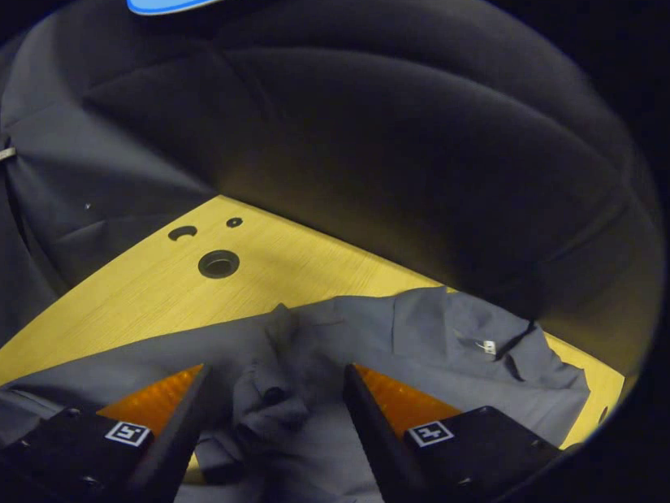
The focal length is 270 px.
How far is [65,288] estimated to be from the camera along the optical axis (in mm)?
512

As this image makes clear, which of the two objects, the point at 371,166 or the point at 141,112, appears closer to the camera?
the point at 371,166

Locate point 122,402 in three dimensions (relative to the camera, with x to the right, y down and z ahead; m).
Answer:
(-0.090, 0.078, 0.067)

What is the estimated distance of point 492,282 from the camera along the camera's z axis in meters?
0.259

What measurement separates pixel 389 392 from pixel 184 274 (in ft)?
1.019

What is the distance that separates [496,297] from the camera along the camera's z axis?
275mm

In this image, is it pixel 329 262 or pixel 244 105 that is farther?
pixel 329 262

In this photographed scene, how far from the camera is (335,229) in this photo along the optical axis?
1.147 feet

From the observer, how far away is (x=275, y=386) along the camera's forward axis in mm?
197

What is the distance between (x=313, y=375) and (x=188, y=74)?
0.390 meters

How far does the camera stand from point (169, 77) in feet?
0.659

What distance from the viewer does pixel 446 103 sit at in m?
0.136

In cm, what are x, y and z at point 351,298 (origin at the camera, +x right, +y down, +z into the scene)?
(2.0, 6.0, 29.0)

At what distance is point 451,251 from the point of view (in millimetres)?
262

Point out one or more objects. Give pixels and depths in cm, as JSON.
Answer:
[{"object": "grey shirt", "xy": [326, 352], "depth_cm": 23.4}, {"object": "yellow table", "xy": [140, 294], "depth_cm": 28.2}]

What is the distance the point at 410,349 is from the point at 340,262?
15.1 centimetres

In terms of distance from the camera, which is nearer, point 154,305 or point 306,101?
point 306,101

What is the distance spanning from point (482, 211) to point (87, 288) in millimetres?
544
